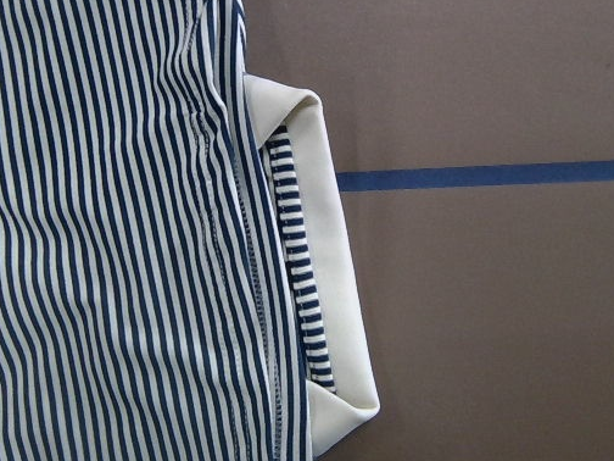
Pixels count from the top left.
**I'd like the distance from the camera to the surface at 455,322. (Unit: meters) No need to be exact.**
About 0.29 m.

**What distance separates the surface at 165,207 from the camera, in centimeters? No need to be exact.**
The depth is 27 cm.

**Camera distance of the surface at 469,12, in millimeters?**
I'd estimate 280 mm.

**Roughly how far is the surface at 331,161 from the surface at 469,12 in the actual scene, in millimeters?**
approx 103 mm

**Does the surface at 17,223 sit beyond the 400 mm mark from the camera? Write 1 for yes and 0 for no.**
0

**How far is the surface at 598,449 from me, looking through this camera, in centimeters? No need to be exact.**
29 cm.

